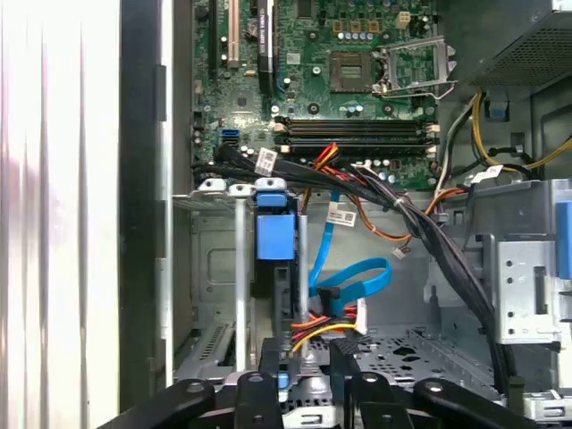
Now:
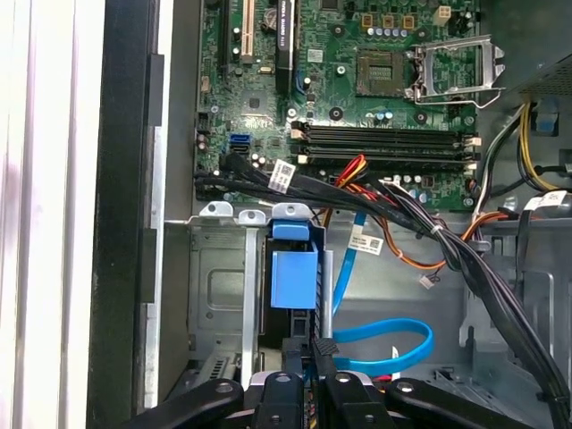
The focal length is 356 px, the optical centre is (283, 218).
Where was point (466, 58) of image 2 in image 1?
[426, 56]
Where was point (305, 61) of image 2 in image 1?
[284, 63]
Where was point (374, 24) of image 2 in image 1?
[344, 29]
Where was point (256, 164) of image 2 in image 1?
[245, 155]
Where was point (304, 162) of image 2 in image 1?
[286, 151]
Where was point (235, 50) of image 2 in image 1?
[223, 56]
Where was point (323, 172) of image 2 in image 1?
[303, 160]
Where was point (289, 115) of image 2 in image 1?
[272, 111]
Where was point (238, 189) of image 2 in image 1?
[230, 175]
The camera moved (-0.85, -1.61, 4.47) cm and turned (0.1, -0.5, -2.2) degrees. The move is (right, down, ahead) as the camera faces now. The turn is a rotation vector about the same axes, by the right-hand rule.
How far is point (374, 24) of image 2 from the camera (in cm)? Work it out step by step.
Same point in image 1: (344, 29)
Lens distortion: small
With the camera's turn undone = (344, 29) rotated by (-0.1, 0.5, 2.2) degrees = (354, 32)
Shift in x = 354 - 374 = -20 px
Pixels from centre = 354 - 283 = 71 px
Depth = (focal length × move right - pixels from centre × move ahead) / shift = (356 × (-0.85) - 71 × 4.47) / (-20) = (-302.6 - 317.37) / (-20) = -619.97 / (-20) = 31.0 cm
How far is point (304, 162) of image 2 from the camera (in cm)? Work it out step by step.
Same point in image 1: (286, 151)
Lens distortion: small
With the camera's turn undone = (286, 151) rotated by (-0.1, 0.5, 2.2) degrees = (292, 152)
Shift in x = 292 - 304 = -12 px
Pixels from centre = 292 - 283 = 9 px
Depth = (focal length × move right - pixels from centre × move ahead) / shift = (356 × (-0.85) - 9 × 4.47) / (-12) = (-302.6 - 40.23) / (-12) = -342.83 / (-12) = 28.6 cm
